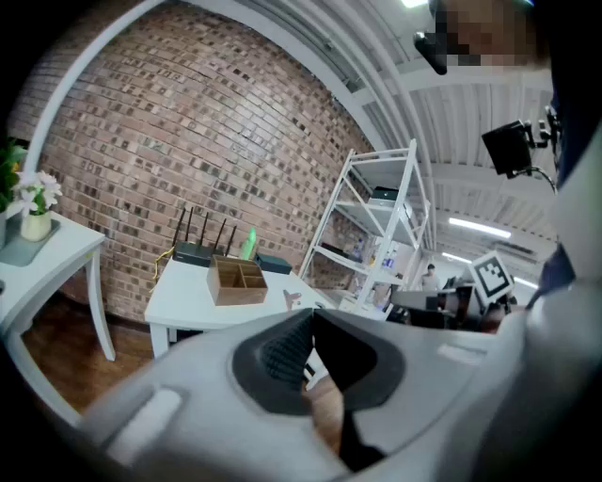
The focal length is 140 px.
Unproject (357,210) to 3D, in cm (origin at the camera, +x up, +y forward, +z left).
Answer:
(23.1, 109.3, -42.8)

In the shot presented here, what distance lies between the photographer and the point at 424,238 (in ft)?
10.750

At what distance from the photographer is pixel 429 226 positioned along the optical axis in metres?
2.951

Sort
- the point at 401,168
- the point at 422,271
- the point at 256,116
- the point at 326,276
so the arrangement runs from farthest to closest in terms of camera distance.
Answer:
the point at 422,271 > the point at 326,276 > the point at 401,168 > the point at 256,116

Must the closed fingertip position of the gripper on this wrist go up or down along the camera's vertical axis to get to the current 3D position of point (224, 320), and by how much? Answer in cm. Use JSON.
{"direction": "down", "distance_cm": 18.2}

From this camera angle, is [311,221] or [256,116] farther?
[311,221]

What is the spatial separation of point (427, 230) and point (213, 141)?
176.96 inches

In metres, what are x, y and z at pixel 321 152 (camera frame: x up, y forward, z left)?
(0.693, 1.036, -0.132)

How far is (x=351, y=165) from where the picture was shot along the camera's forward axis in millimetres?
1159

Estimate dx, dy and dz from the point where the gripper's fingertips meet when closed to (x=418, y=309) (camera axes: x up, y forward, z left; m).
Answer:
(-0.051, 0.055, -0.160)

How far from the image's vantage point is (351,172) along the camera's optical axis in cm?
127.7

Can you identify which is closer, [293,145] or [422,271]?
[293,145]

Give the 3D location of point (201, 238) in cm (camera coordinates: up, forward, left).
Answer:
(0.2, 67.2, 55.9)

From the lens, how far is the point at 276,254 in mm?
1052

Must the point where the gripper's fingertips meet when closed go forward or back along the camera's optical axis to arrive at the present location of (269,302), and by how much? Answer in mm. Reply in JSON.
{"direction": "forward", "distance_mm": 435}

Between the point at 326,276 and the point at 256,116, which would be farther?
the point at 326,276

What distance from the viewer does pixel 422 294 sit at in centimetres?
17.0

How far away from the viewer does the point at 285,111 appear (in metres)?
0.780

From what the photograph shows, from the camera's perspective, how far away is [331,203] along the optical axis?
1.161 metres

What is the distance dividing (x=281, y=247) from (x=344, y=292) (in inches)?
39.20

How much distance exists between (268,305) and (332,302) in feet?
2.566

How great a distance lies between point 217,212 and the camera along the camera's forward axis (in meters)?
0.749

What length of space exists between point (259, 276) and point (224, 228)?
44.0cm

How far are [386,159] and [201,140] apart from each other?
121.9cm

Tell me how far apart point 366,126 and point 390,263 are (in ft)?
4.725

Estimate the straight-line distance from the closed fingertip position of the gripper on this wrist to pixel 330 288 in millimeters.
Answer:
1556

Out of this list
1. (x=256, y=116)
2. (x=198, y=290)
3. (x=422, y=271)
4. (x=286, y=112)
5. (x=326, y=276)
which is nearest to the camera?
(x=198, y=290)
